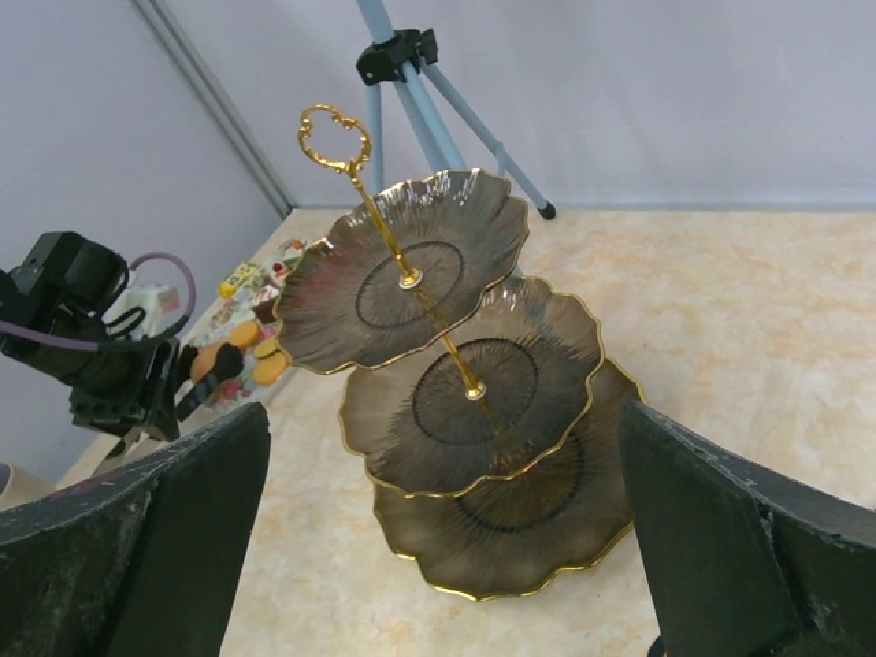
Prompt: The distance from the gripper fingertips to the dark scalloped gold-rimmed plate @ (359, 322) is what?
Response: roughly 222 millimetres

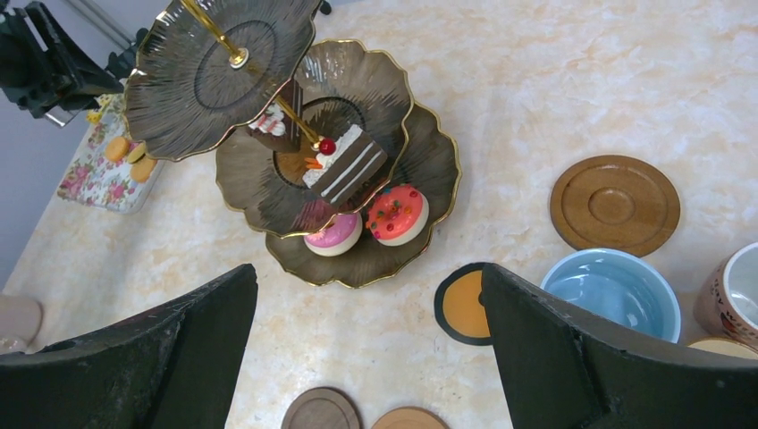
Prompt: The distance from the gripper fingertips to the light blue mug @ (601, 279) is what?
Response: roughly 278 millimetres

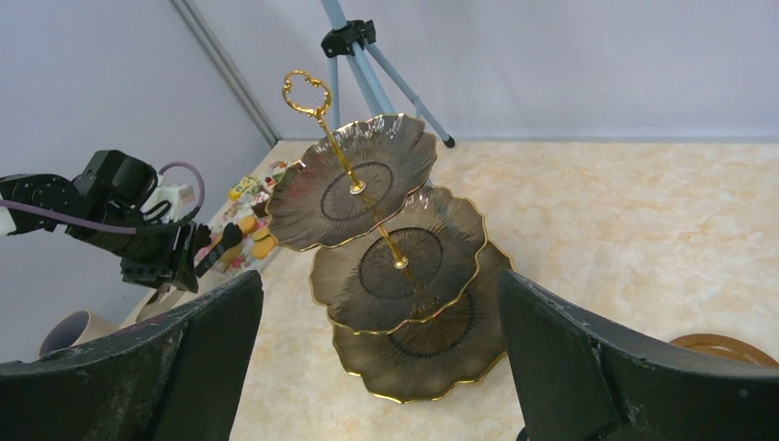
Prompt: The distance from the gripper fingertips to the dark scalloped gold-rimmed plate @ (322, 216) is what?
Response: roughly 223 millimetres

